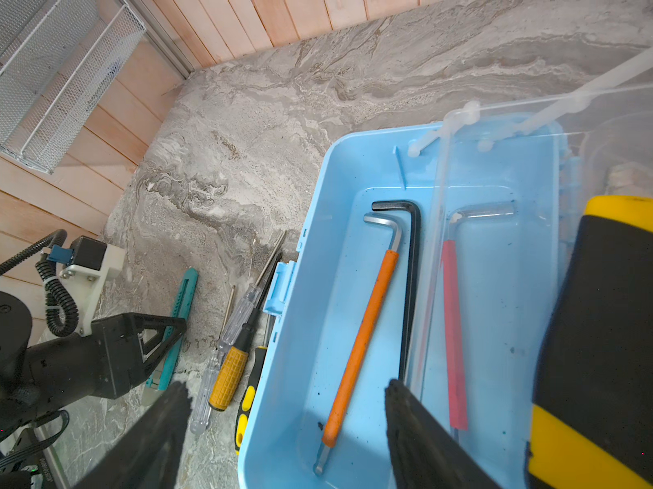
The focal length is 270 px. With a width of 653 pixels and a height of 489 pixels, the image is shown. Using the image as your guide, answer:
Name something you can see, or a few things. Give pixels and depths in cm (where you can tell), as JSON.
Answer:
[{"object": "yellow-black utility knife", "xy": [622, 338]}, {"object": "orange-sleeved hex key", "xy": [363, 330], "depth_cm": 24.0}]

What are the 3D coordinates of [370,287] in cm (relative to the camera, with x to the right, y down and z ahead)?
(3.8, 3.7, 26.1)

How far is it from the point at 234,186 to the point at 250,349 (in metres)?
0.23

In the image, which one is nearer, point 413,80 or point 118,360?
point 118,360

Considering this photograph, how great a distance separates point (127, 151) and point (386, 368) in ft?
2.35

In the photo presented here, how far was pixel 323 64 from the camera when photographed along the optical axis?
0.42 meters

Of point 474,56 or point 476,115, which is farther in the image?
point 474,56

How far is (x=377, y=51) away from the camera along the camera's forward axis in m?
0.39

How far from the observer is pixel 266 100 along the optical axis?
0.45m

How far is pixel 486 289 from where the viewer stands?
0.756 feet

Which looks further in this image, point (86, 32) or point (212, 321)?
point (86, 32)

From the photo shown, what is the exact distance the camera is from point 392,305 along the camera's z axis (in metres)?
0.25

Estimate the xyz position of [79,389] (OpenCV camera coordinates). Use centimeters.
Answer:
(-21.7, 12.1, 21.1)

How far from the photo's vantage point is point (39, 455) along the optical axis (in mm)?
328

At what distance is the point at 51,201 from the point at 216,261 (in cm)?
46.0

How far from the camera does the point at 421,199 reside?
27.6cm

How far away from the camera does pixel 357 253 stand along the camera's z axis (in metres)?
0.28

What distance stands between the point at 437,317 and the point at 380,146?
0.460 ft
